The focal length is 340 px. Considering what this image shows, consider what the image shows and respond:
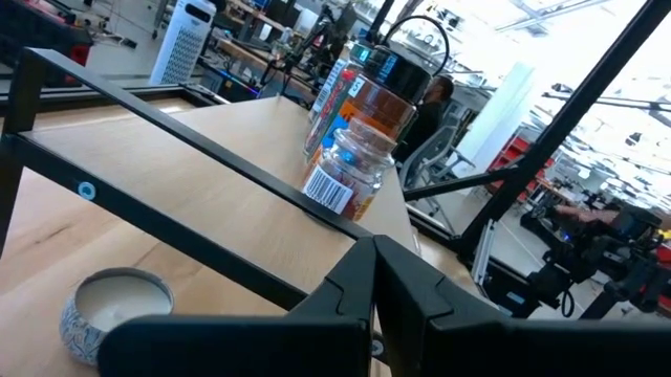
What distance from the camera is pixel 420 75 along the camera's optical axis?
8.47 inches

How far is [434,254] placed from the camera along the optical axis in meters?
0.709

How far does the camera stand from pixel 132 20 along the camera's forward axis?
3.909m

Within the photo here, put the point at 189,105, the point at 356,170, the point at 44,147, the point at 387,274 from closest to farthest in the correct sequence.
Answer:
the point at 387,274 < the point at 44,147 < the point at 356,170 < the point at 189,105

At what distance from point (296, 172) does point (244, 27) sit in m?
4.731

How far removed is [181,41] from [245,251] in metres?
1.876

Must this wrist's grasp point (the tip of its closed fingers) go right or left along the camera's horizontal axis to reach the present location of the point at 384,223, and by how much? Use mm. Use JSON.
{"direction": "right", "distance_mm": 23}

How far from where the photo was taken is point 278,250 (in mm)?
144

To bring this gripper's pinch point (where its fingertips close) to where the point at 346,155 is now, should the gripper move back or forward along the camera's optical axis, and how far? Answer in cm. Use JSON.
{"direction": "forward", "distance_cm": 8.5}

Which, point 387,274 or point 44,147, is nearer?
point 387,274

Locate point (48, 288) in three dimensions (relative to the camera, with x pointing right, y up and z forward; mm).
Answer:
(-198, -67, 230)

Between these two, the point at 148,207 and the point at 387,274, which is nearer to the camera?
the point at 387,274

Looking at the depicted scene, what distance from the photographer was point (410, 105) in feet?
0.731

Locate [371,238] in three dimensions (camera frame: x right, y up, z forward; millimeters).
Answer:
(10, -14, 103)

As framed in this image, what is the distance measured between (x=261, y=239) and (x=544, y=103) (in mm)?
4907

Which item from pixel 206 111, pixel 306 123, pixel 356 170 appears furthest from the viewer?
pixel 306 123

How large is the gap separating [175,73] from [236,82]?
0.662 m

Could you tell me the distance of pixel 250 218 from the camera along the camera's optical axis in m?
0.155

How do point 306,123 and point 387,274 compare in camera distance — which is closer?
point 387,274

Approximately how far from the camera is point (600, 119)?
4061 millimetres

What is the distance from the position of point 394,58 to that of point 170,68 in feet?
6.028

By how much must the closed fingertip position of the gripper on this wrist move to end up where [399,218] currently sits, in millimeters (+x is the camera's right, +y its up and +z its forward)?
(40, -3, 164)

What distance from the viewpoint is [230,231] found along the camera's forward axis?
0.138 meters

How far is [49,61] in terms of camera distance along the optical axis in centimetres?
12.1

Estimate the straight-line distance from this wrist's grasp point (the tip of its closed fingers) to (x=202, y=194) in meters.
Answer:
0.085

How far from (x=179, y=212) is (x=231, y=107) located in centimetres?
19.5

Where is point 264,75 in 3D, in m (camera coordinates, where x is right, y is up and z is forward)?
(-0.450, 0.715, 2.096)
